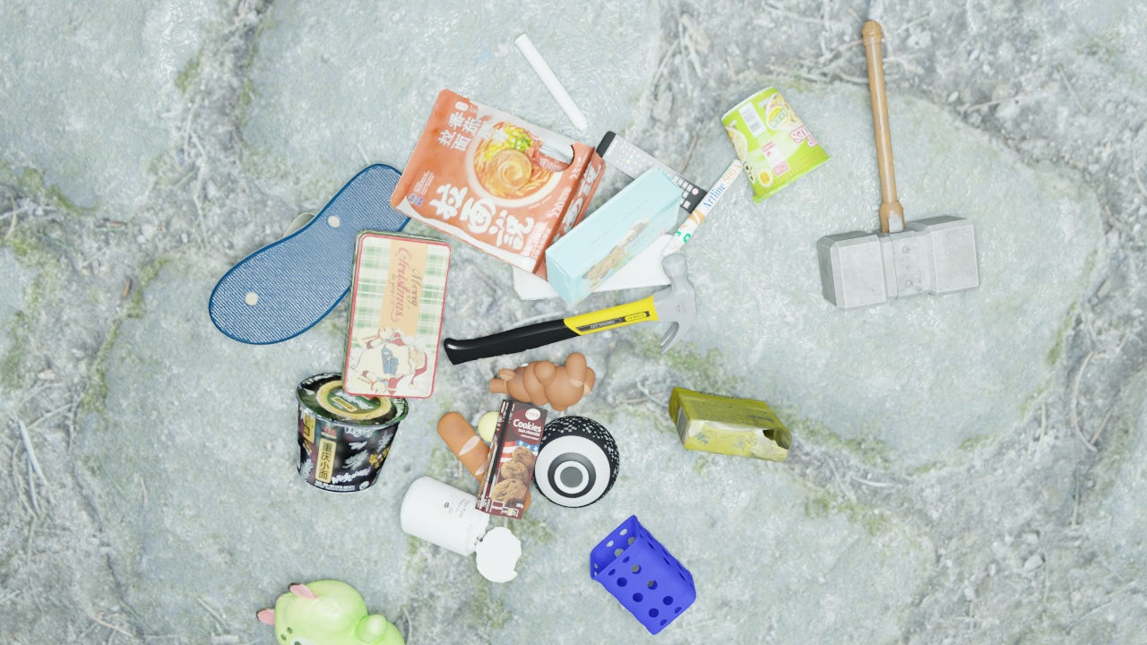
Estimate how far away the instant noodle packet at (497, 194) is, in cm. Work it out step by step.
Opposite edges: (417, 142), (582, 219)
True span ≈ 21.8 cm
Apparent span = √((582 − 417)² + (219 − 142)²) = 182 px
Focal length ≈ 820 px
Depth = focal length × true span / apparent span = 820 × 21.8 / 182 = 98.2 cm
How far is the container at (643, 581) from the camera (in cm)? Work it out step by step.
Opposite edges: (605, 538), (679, 615)
True span ≈ 13.9 cm
Apparent span = √((679 − 605)² + (615 − 538)²) = 107 px
Depth = focal length × true span / apparent span = 820 × 13.9 / 107 = 106.5 cm
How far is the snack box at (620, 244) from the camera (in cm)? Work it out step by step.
Opposite edges: (550, 286), (678, 186)
True span ≈ 18.8 cm
Apparent span = √((678 − 550)² + (286 − 186)²) = 162 px
Depth = focal length × true span / apparent span = 820 × 18.8 / 162 = 95.2 cm
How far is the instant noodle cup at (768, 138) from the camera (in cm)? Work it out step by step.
Opposite edges: (741, 101), (793, 182)
True span ≈ 11.1 cm
Apparent span = √((793 − 741)² + (182 − 101)²) = 96 px
Depth = focal length × true span / apparent span = 820 × 11.1 / 96 = 94.8 cm
